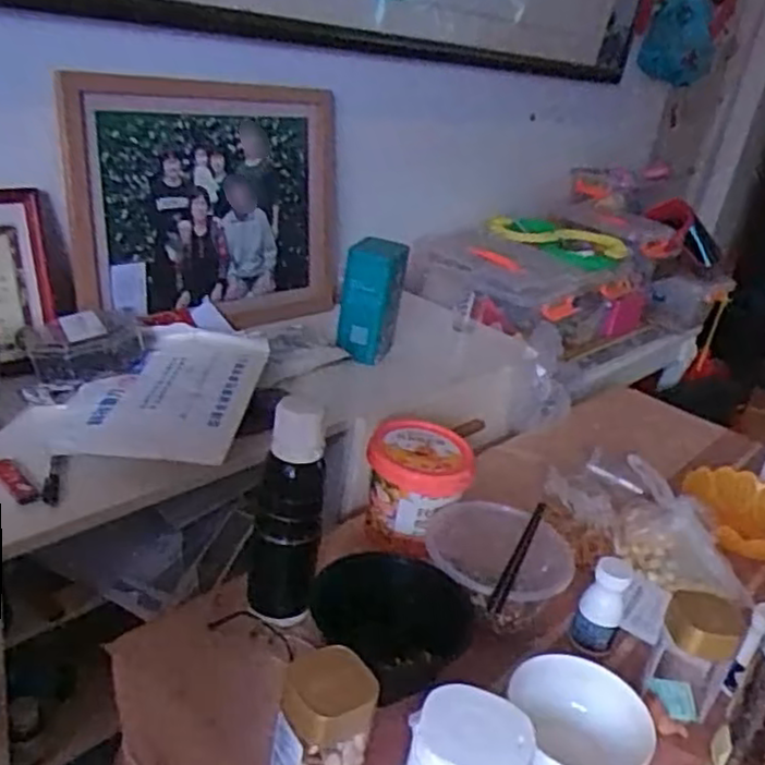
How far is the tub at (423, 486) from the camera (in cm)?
101.0
